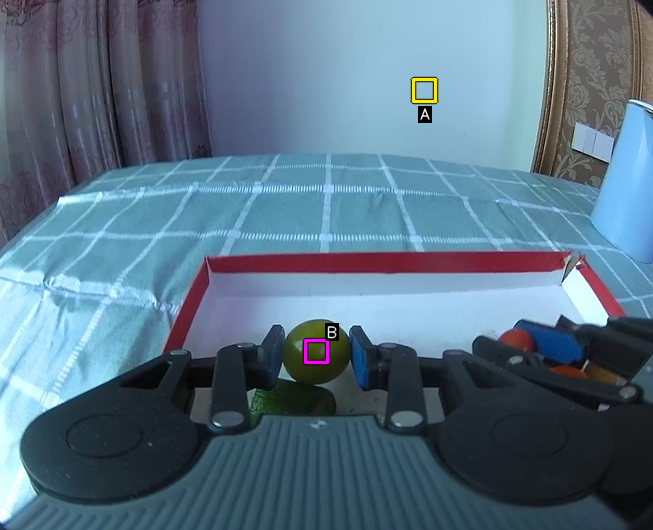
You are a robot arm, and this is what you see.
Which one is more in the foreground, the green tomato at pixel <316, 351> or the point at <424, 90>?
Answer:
The green tomato at pixel <316, 351> is in front.
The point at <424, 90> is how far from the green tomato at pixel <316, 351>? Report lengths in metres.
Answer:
approx 0.972 m
